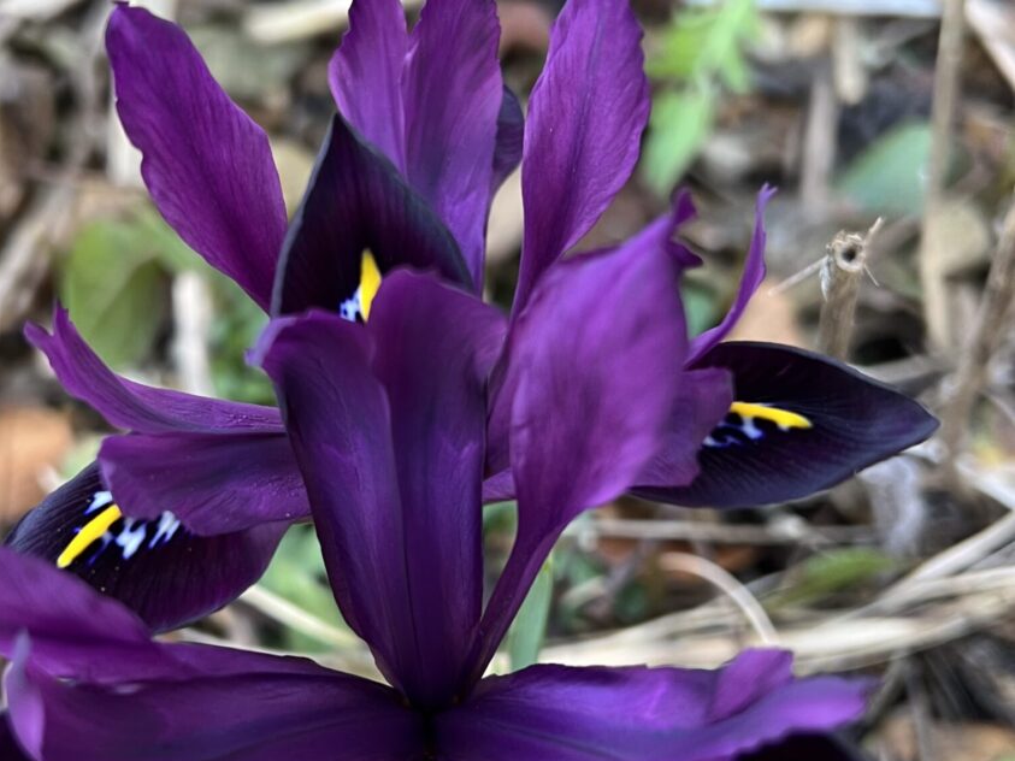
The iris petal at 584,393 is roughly 1.0 cm across.
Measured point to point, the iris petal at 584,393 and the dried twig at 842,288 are 3.8 cm apart.
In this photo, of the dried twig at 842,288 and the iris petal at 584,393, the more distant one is the dried twig.
